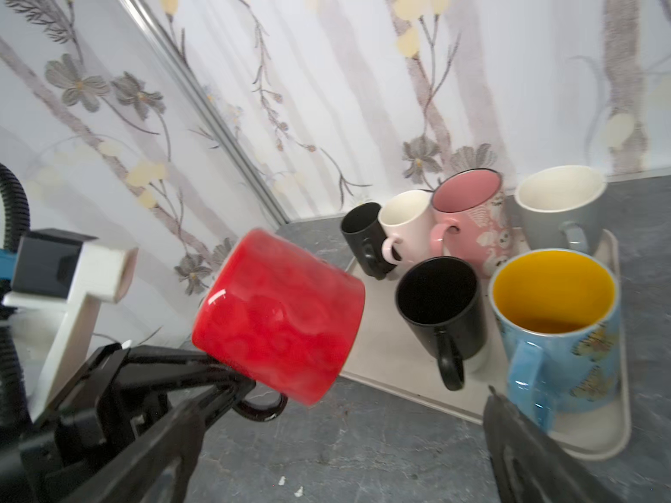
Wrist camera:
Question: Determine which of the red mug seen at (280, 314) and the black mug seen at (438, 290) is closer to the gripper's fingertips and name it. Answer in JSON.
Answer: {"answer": "red mug"}

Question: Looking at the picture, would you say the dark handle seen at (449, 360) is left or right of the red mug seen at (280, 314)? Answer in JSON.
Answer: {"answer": "right"}

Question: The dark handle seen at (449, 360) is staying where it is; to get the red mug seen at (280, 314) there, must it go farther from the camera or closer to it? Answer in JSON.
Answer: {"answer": "farther"}

